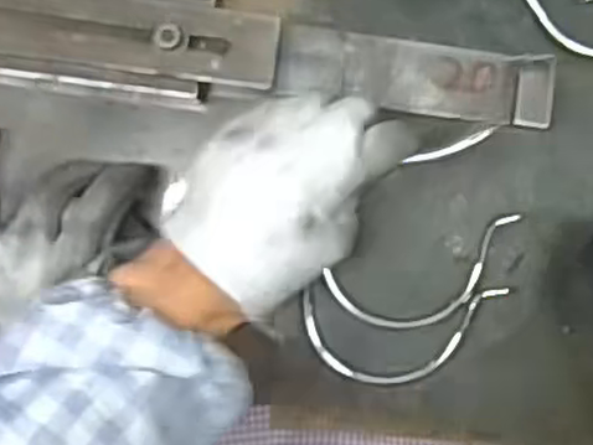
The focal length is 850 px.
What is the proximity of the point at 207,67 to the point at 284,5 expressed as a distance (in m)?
0.059

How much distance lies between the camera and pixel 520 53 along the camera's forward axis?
45.7 centimetres

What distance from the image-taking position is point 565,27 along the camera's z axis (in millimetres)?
463

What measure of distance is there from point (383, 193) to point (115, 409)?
18.0 centimetres

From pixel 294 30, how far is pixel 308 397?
0.201 metres

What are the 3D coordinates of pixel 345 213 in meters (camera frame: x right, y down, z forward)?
(0.024, -0.004, 0.403)

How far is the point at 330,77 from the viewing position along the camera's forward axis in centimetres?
46.4

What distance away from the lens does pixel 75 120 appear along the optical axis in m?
0.491

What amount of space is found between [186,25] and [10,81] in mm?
99

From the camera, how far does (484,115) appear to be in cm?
45.6

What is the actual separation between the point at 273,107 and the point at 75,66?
0.118 metres

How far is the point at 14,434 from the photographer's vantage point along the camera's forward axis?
368 mm

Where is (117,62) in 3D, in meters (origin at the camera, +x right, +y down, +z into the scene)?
(-0.091, -0.084, 0.459)

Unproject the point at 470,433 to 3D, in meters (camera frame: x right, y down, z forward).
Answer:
(0.099, 0.119, 0.480)

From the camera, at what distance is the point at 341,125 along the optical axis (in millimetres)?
386

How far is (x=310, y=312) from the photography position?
47.5 centimetres

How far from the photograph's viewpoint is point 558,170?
1.538ft

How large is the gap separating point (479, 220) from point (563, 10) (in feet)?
0.425
